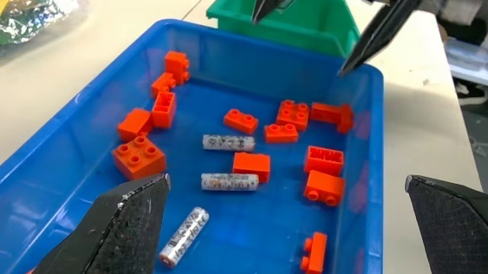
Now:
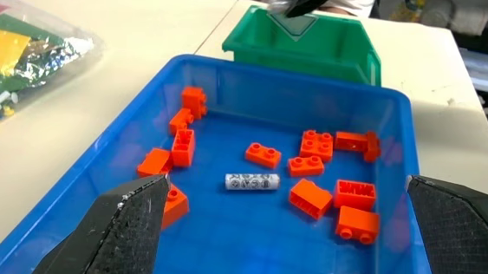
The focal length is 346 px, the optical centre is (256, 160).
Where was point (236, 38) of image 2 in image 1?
[220, 6]
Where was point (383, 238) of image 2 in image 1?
[347, 201]
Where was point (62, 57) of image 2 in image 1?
[46, 15]
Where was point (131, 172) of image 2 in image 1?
[112, 129]
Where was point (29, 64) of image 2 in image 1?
[11, 20]
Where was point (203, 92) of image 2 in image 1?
[186, 57]
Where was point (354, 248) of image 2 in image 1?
[319, 208]
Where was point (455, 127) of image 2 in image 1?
[428, 106]
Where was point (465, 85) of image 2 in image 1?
[443, 68]
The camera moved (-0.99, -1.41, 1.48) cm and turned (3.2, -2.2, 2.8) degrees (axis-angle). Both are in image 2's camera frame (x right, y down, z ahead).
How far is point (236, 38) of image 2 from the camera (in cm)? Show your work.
In image 1: (220, 6)
Lens distortion: small
Corrected for the turn = (220, 6) rotated by (-3.2, 2.2, -2.8) degrees = (227, 31)
Shift in x = 227 - 236 = -9 px, too small to triangulate
Depth: about 36.5 cm
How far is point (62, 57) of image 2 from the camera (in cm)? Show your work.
In image 1: (46, 15)
Lens distortion: small
Corrected for the turn = (46, 15) rotated by (-3.2, 2.2, -2.8) degrees = (62, 50)
Shift in y = 50 - 57 = -7 px, too small to triangulate
Depth: about 42.5 cm
